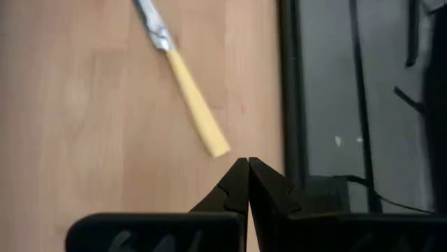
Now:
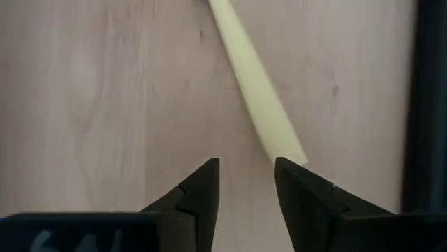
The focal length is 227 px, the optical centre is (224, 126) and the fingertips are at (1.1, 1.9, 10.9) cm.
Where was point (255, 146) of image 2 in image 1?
[197, 145]
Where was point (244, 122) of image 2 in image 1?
[189, 130]
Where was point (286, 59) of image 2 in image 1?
[214, 91]
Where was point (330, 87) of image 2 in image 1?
[239, 107]
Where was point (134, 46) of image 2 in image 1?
[115, 78]
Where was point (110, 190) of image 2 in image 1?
[95, 182]
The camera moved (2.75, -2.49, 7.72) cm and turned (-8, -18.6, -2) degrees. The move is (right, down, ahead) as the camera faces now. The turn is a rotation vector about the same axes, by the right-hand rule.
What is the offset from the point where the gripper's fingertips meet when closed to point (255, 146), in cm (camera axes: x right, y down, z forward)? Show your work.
In image 1: (197, 145)
Lens distortion: small
Corrected for the turn = (197, 145) rotated by (8, 18.6, 2) degrees = (271, 113)
Shift in y = 113 − 146 = -33 px
Pixels from centre = 113 − 126 = -13 px
Depth = (focal length × move down − pixels from centre × move ahead) / shift = (227 × (-2.49) − (-13) × 7.72) / (-33) = (-565.23 − (-100.36)) / (-33) = -464.87 / (-33) = 14.1 cm
Right of the camera = (x − centre x) × depth / focal length = (255 − 224) × 14.1 / 227 = 1.9 cm
Down from the camera = (y − centre y) × depth / focal length = (146 − 126) × 14.1 / 227 = 1.2 cm
Offset = (right, down, depth) − fingertips = (1.9, 1.2, 14.1) − (1.1, 1.9, 10.9) = (0.8, -0.7, 3.2) cm
Between the fingers? no
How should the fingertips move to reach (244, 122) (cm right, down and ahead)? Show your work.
In image 1: (189, 130)
Lens distortion: small
Corrected for the turn = (189, 130) rotated by (8, 18.6, 2) degrees = (264, 98)
Shift in y = 98 − 122 = -24 px
Pixels from centre = 98 − 126 = -28 px
Depth = (focal length × move down − pixels from centre × move ahead) / shift = (227 × (-2.49) − (-28) × 7.72) / (-24) = (-565.23 − (-216.16)) / (-24) = -349.07 / (-24) = 14.5 cm
Right of the camera = (x − centre x) × depth / focal length = (244 − 224) × 14.5 / 227 = 1.3 cm
Down from the camera = (y − centre y) × depth / focal length = (122 − 126) × 14.5 / 227 = -0.3 cm
Offset = (right, down, depth) − fingertips = (1.3, -0.3, 14.5) − (1.1, 1.9, 10.9) = (0.2, -2.2, 3.6) cm
Between the fingers? no
